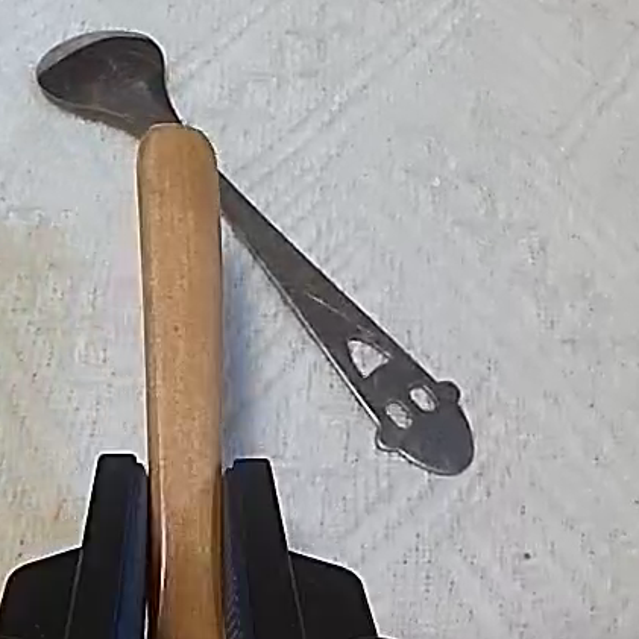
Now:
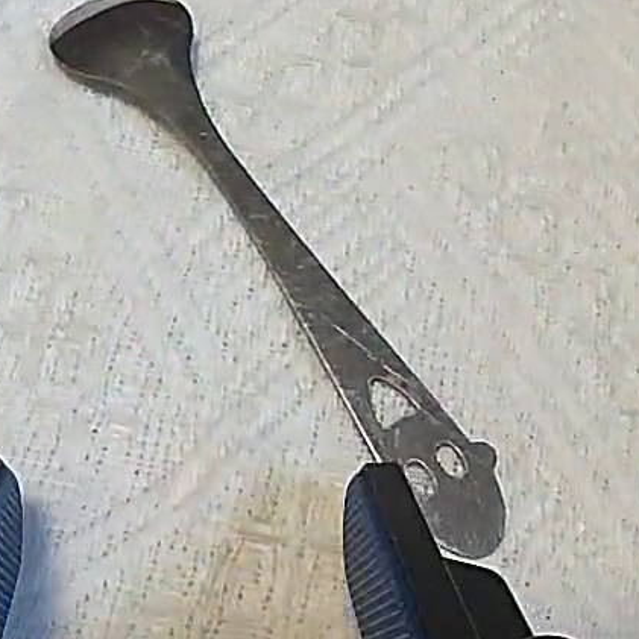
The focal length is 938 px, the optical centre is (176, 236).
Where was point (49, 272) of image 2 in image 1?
[68, 274]
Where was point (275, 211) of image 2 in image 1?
[251, 206]
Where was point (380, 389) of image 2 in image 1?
[357, 344]
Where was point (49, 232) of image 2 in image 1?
[63, 241]
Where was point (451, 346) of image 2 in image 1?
[413, 302]
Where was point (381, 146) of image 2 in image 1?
[336, 143]
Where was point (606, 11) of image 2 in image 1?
[517, 8]
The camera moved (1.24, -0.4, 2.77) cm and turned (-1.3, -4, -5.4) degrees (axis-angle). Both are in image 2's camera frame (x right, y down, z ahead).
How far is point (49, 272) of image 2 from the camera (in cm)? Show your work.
Same point in image 1: (68, 274)
Lens distortion: small
Corrected for the turn = (68, 274) rotated by (1.3, 4, 5.4) degrees = (132, 245)
Parallax in x = 132 - 49 = 83 px
Pixels from centre = 132 - 176 = -44 px
Depth = (focal length * move right - pixels from centre * move ahead) / parallax = (938 * 1.24 - (-44) * 2.77) / 83 = (1163.12 - (-121.88)) / 83 = 1285 / 83 = 15.5 cm
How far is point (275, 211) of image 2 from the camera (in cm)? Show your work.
Same point in image 1: (251, 206)
Lens distortion: small
Corrected for the turn = (251, 206) rotated by (1.3, 4, 5.4) degrees = (321, 195)
Parallax in x = 321 - 275 = 46 px
Pixels from centre = 321 - 176 = 145 px
Depth = (focal length * move right - pixels from centre * move ahead) / parallax = (938 * 1.24 - 145 * 2.77) / 46 = (1163.12 - 401.65) / 46 = 761.47 / 46 = 16.6 cm
